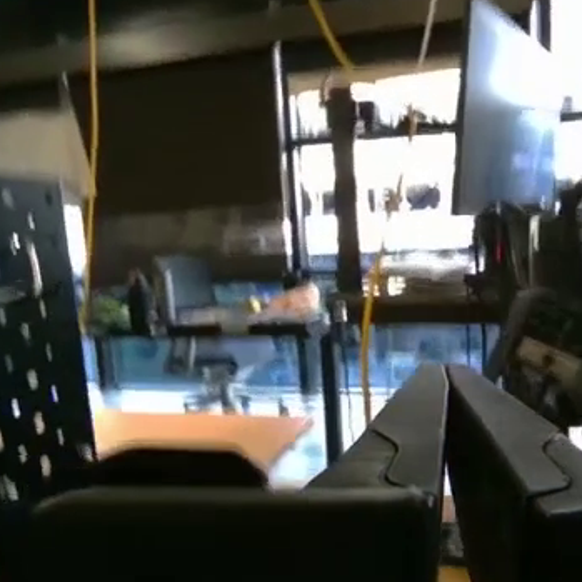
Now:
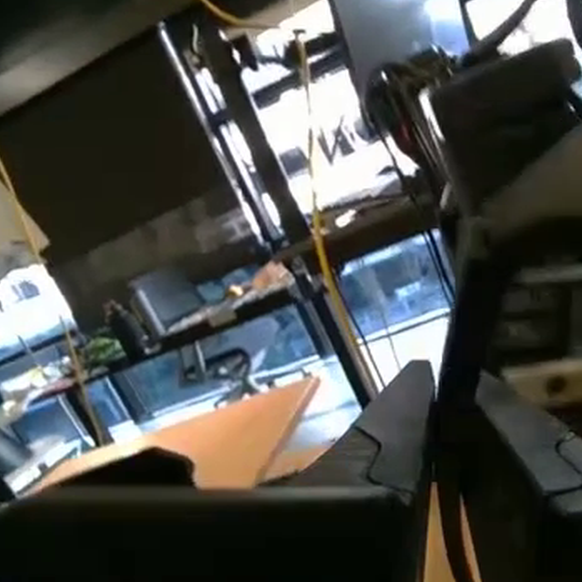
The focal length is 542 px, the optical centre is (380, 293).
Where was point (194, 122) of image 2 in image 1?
[273, 139]
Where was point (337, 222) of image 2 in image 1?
[388, 288]
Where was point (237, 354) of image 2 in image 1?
[227, 362]
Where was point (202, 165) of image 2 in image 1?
[267, 178]
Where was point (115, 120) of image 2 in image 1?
[203, 110]
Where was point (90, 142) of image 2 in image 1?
[173, 120]
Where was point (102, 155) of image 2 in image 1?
[178, 136]
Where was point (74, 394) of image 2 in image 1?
hidden
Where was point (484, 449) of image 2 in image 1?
on the gripper
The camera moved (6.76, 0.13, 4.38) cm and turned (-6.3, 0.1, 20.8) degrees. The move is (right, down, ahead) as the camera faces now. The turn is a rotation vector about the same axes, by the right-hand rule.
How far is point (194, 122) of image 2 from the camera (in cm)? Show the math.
In image 1: (273, 139)
Lens distortion: small
Without the rotation = (273, 139) rotated by (6.3, -0.1, -20.8) degrees = (208, 124)
Shift in x = 208 - 194 = 14 px
Pixels from centre = 208 - 380 = -172 px
Depth = (focal length * move right - pixels from centre * move ahead) / shift = (542 * 6.76 - (-172) * 4.38) / 14 = (3663.92 - (-753.36)) / 14 = 4417.28 / 14 = 315.5 cm
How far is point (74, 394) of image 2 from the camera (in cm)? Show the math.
In image 1: hidden, so can't triangulate
Depth: about 225.1 cm
